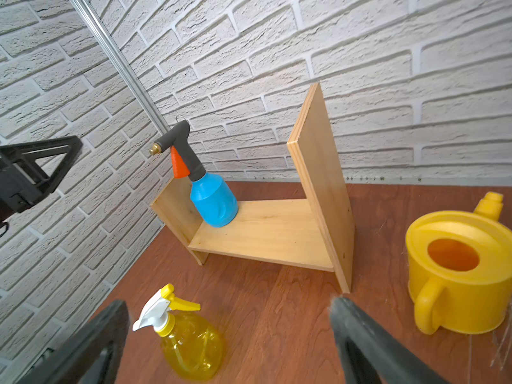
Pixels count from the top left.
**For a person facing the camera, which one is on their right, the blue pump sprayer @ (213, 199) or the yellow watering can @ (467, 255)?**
the blue pump sprayer

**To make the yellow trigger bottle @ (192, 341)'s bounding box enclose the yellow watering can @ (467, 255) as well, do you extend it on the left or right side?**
right

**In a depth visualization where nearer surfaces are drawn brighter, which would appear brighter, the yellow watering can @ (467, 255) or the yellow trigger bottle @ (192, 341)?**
the yellow watering can

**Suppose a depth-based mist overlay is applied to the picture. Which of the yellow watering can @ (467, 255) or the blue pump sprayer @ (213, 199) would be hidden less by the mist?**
the yellow watering can

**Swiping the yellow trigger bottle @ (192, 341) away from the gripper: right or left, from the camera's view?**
left

